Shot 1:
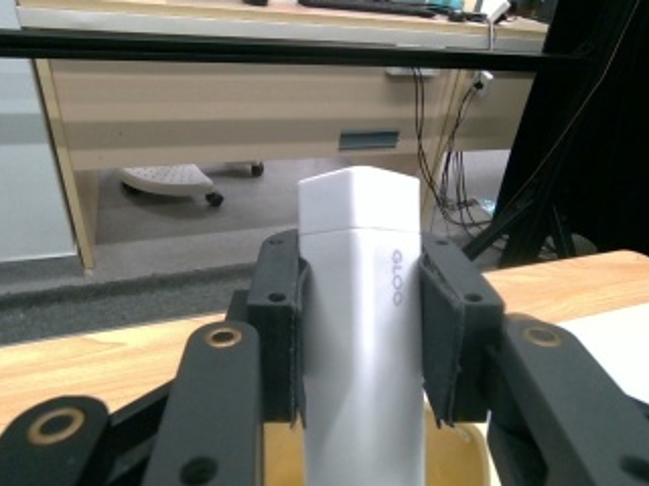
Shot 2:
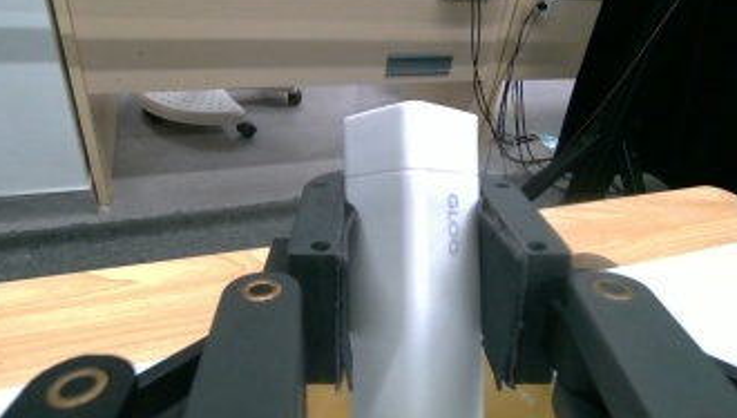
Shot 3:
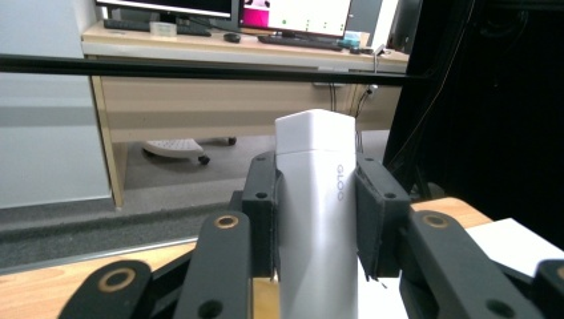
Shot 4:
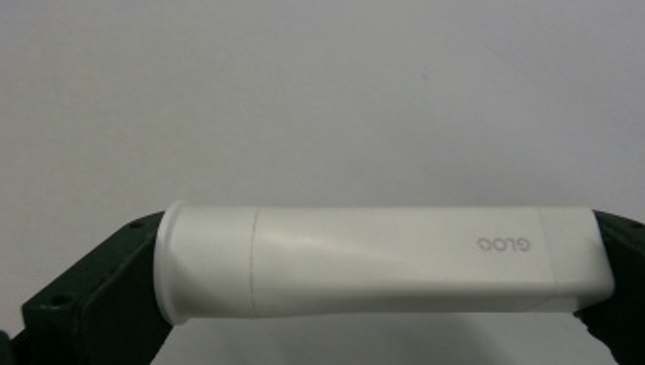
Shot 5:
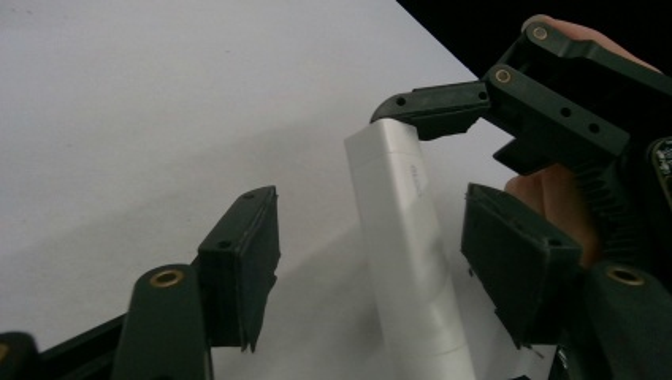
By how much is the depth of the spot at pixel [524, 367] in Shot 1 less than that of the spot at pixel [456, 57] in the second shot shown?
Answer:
53.8 inches.
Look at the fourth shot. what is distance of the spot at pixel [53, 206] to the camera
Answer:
5.7 inches.
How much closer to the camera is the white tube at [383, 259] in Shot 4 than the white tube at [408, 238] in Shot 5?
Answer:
1.2 inches.
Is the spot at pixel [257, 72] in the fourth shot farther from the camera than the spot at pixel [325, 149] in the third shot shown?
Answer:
Yep.
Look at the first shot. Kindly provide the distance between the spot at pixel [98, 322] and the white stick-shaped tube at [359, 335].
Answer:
49.7 inches.
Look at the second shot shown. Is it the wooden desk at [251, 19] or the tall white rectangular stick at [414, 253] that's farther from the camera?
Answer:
The wooden desk.
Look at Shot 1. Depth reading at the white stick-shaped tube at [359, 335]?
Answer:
3.4 inches.
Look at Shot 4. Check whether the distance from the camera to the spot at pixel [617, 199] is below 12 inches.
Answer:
Yep.
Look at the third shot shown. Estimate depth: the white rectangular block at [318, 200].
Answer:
3.5 inches.
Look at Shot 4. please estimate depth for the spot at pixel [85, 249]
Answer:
5.4 inches.
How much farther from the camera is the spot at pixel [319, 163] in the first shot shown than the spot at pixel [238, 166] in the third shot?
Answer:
16.4 inches.
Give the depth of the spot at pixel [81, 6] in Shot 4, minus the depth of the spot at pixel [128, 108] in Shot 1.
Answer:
-36.1 inches.
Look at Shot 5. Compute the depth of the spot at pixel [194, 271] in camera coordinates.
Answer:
2.7 inches.
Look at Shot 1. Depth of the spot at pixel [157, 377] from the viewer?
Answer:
11.9 inches.
